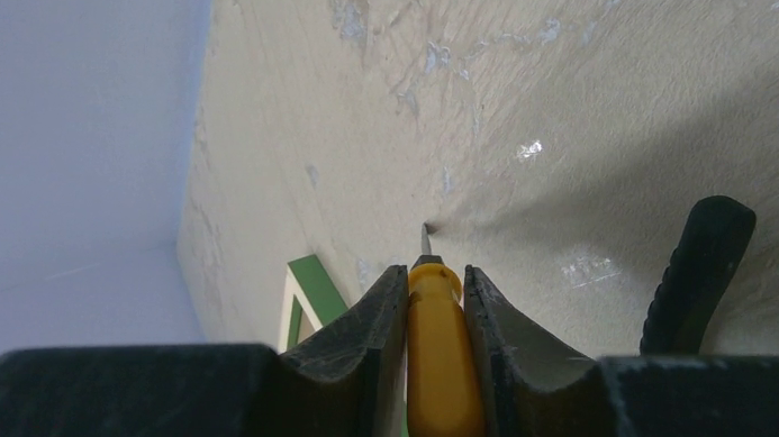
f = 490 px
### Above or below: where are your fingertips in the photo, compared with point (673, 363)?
above

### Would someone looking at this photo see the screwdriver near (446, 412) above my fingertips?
no

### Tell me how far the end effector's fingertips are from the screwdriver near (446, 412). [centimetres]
6.5

